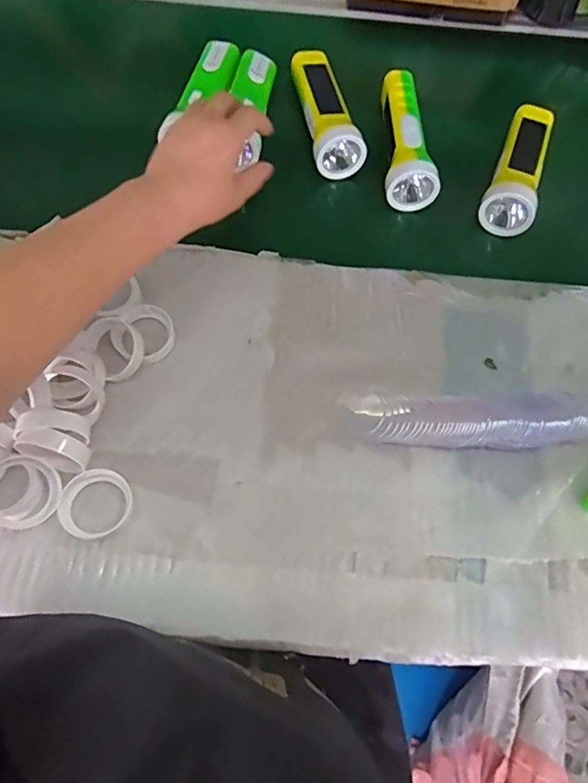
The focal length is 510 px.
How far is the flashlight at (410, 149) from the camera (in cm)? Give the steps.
Edge pixels: (408, 70), (413, 212)
Physical size ≈ 14.9 cm
Size in pixels = √((413 − 408)² + (212 − 70)²) = 142 px
Depth = focal length × physical size ÷ size in pixels = 510 × 14.9 ÷ 142 = 53.5 cm
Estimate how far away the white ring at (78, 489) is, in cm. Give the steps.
Edge pixels: (57, 504), (132, 504)
Physical size ≈ 5.9 cm
Size in pixels = 132 − 57 = 75 px
Depth = focal length × physical size ÷ size in pixels = 510 × 5.9 ÷ 75 = 40.1 cm
